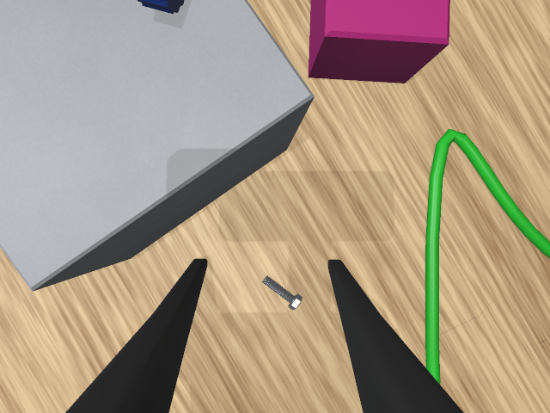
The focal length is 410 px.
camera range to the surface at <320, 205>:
7.2 in
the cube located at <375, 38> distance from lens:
5.6 in
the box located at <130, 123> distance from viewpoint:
3.9 in
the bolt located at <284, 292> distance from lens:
6.9 in
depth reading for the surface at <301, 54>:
7.2 in
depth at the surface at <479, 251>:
7.3 in
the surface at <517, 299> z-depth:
7.3 in
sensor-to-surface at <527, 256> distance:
7.4 in
